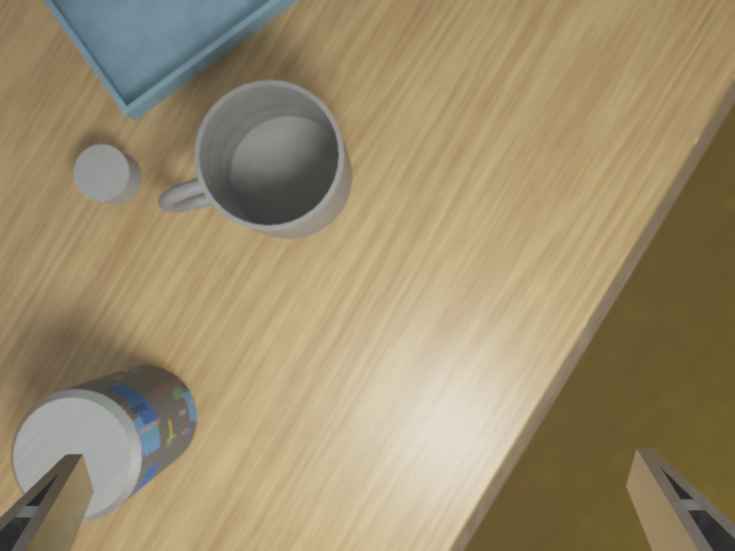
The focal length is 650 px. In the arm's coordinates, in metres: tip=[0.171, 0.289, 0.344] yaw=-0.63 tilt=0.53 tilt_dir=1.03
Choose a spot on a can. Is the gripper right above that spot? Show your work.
Can: pixel (108, 433)
Spot straight below the gripper: (385, 332)
Offset right in the image ≈ -0.150 m
Offset up in the image ≈ -0.045 m
Image right, in the arm's axes = (cos(yaw), sin(yaw)) = (cos(-0.63), sin(-0.63)) = (0.808, -0.589)
Image up, in the arm's axes = (-sin(yaw), cos(yaw)) = (0.589, 0.808)
Move = offset right × image right + offset up × image up = -0.150 × (0.808, -0.589) + (-0.045) × (0.589, 0.808) = (-0.148, 0.052) m
Goal = tip + move = (0.171, 0.289) + (-0.148, 0.052) = (0.023, 0.341) m
Distance to move = √((-0.148)² + 0.052²) = 0.157 m
Lined up (within 0.02 m)? 0.157 ≥ 0.02, so no
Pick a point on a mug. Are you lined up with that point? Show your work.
Mug: pixel (268, 162)
Spot straight below the gripper: (385, 332)
Offset right in the image ≈ -0.081 m
Offset up in the image ≈ 0.122 m
Image right, in the arm's axes = (cos(yaw), sin(yaw)) = (cos(-0.63), sin(-0.63)) = (0.808, -0.589)
Image up, in the arm's axes = (-sin(yaw), cos(yaw)) = (0.589, 0.808)
Move = offset right × image right + offset up × image up = -0.081 × (0.808, -0.589) + 0.122 × (0.589, 0.808) = (0.006, 0.146) m
Goal = tip + move = (0.171, 0.289) + (0.006, 0.146) = (0.177, 0.435) m
Distance to move = √(0.006² + 0.146²) = 0.146 m
Lined up (within 0.02 m)? 0.146 ≥ 0.02, so no
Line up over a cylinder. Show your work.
Cylinder: pixel (107, 174)
Spot straight below the gripper: (385, 332)
Offset right in the image ≈ -0.189 m
Offset up in the image ≈ 0.112 m
Image right, in the arm's axes = (cos(yaw), sin(yaw)) = (cos(-0.63), sin(-0.63)) = (0.808, -0.589)
Image up, in the arm's axes = (-sin(yaw), cos(yaw)) = (0.589, 0.808)
Move = offset right × image right + offset up × image up = -0.189 × (0.808, -0.589) + 0.112 × (0.589, 0.808) = (-0.087, 0.202) m
Goal = tip + move = (0.171, 0.289) + (-0.087, 0.202) = (0.084, 0.491) m
Distance to move = √((-0.087)² + 0.202²) = 0.220 m
Already lined up (within 0.02 m)? 0.220 ≥ 0.02, so no
